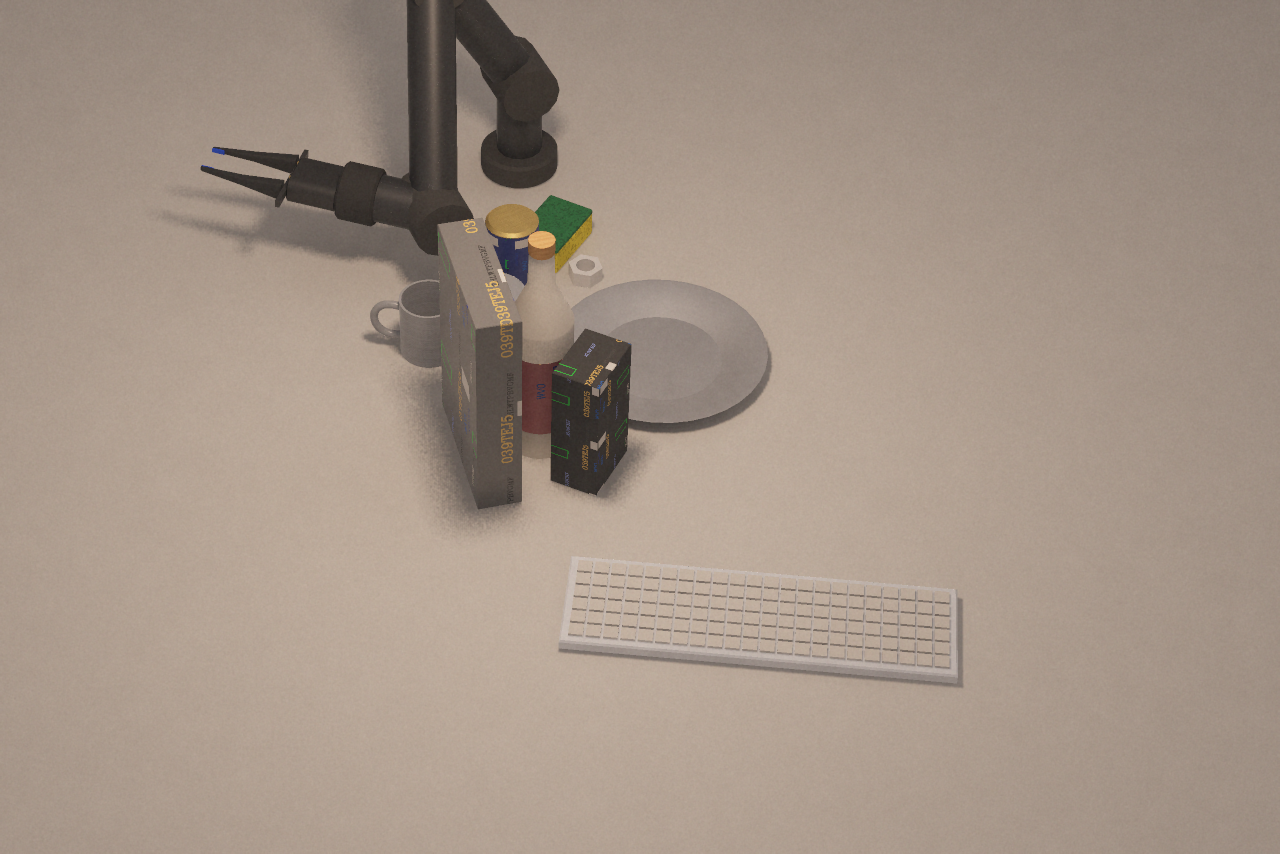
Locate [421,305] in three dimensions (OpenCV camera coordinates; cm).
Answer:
(-26.8, -14.9, 307.2)

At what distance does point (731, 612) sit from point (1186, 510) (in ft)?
1.874

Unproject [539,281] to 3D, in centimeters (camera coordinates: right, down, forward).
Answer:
(-11.2, -16.2, 278.7)

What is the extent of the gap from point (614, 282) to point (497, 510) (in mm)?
432

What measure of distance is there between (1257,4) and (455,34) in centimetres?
129.7

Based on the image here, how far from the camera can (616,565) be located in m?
2.801

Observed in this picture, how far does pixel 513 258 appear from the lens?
10.091 ft

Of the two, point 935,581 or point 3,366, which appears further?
point 3,366

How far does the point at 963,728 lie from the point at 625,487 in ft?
1.655

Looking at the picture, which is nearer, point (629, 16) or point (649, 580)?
point (649, 580)

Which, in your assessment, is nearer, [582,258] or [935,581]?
[935,581]

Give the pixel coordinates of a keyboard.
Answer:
(761, 619)

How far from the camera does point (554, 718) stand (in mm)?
2660

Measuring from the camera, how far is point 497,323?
2697 mm

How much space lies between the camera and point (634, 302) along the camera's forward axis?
3138mm

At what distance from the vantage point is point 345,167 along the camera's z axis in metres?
3.088

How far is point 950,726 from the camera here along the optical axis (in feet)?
8.762

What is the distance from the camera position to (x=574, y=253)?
3.221 m
